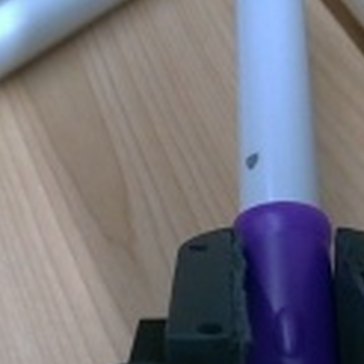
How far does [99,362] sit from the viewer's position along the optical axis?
0.429 feet

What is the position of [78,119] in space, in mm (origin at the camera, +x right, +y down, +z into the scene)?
(-26, -15, 167)

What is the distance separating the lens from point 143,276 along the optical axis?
0.141 meters

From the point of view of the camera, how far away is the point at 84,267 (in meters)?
0.143

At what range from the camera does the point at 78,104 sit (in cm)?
16.9

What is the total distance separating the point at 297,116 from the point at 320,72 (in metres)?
0.051

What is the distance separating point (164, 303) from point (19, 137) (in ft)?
0.190

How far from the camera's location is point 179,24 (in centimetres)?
18.4

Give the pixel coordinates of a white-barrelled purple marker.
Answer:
(276, 104)

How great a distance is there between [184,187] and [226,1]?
0.065 meters

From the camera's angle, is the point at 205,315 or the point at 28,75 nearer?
the point at 205,315

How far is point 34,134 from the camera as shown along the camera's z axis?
0.539ft

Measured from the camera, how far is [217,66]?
0.175 m

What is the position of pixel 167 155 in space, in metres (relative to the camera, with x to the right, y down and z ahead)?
(-0.003, -0.006, 0.159)

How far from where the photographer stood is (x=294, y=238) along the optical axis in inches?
3.97

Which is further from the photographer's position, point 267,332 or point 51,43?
point 51,43

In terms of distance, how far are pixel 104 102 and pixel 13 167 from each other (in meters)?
0.029

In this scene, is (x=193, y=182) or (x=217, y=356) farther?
(x=193, y=182)
